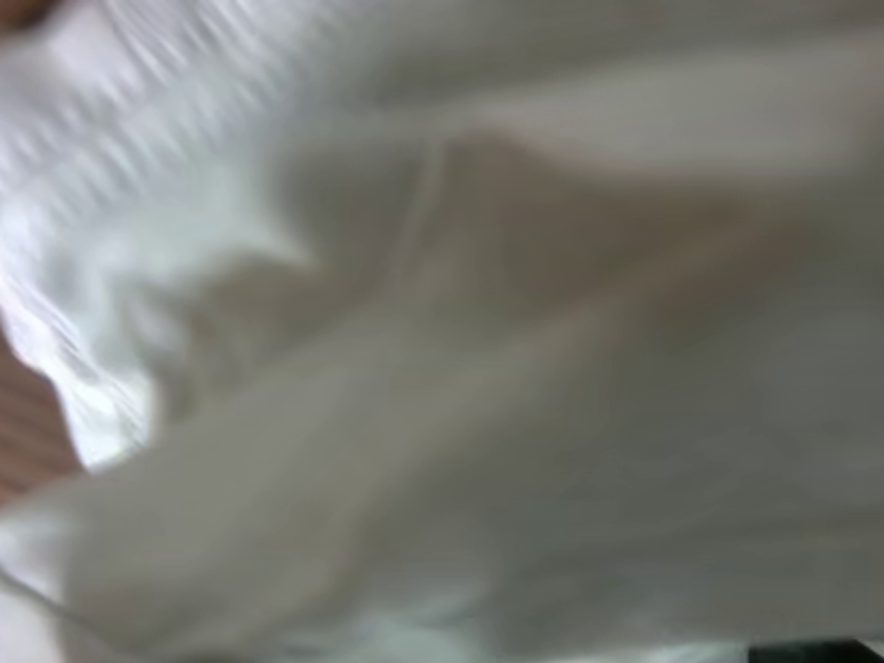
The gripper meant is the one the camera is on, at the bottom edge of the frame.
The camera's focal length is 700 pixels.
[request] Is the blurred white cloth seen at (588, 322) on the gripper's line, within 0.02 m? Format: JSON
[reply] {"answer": false}
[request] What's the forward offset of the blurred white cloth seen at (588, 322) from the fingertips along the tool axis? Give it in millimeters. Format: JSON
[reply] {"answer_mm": 7}
